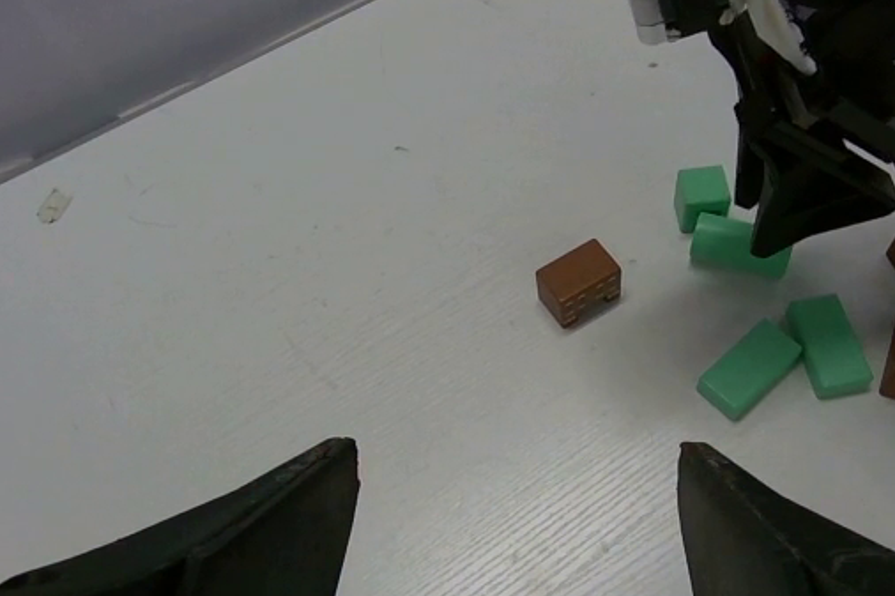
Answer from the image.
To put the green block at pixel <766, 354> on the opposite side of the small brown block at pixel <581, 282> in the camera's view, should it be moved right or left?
Left

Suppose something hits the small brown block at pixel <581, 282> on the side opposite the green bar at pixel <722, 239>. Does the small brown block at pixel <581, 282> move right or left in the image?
Right

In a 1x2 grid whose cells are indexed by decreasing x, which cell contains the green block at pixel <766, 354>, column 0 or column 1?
Column 0

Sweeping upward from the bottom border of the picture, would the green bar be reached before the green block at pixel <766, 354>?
No

